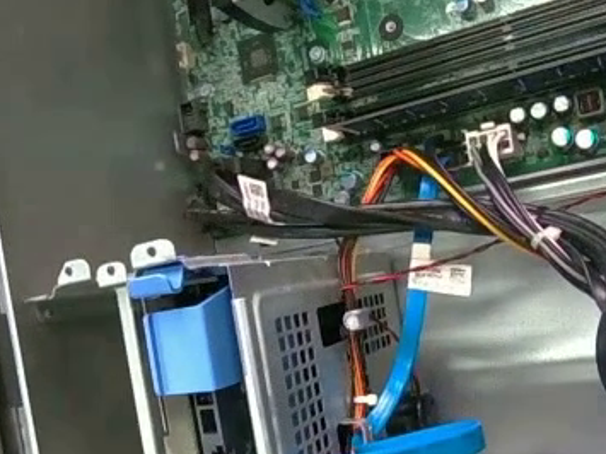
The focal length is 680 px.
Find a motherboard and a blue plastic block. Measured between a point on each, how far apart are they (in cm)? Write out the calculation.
Motherboard: at (367, 11), depth ≈ 32.0 cm
Blue plastic block: at (193, 349), depth ≈ 20.7 cm
Offset across the image ≈ 16.2 cm
Depth offset = 32.0 - 20.7 = 11.3 cm
Distance = √(offset across the image² + depth offset²) = √(16.2² + 11.3²) = 19.8 cm
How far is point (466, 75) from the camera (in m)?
0.29
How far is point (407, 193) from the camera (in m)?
0.30
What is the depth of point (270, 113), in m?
0.35
